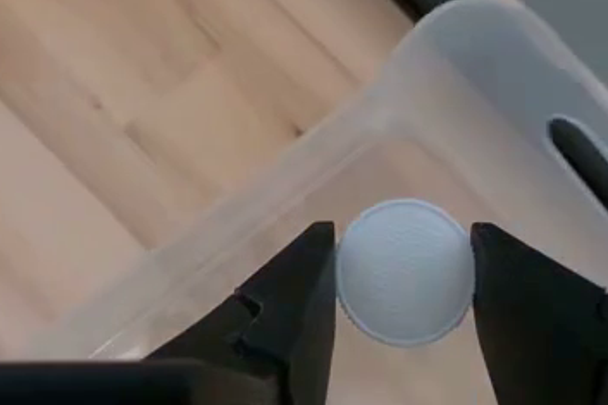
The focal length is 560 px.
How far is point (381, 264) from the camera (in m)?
0.098
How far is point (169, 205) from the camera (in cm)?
19.5
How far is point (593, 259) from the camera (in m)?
0.212
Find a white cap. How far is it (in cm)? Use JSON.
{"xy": [403, 250], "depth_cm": 9.9}
